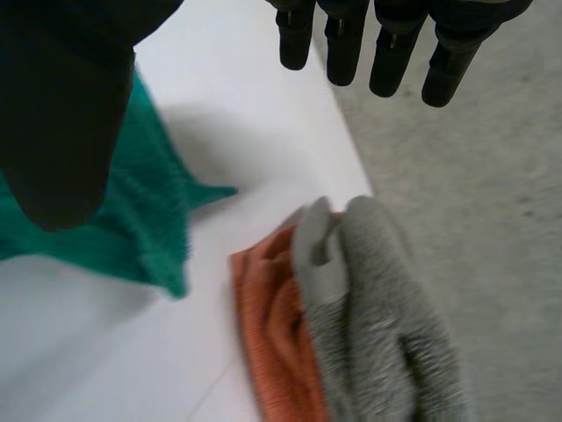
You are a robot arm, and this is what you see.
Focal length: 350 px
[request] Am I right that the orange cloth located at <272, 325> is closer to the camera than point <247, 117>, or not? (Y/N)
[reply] Y
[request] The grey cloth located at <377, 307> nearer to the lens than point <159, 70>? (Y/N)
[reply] Y
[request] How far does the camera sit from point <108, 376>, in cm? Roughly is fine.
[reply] 16 centimeters
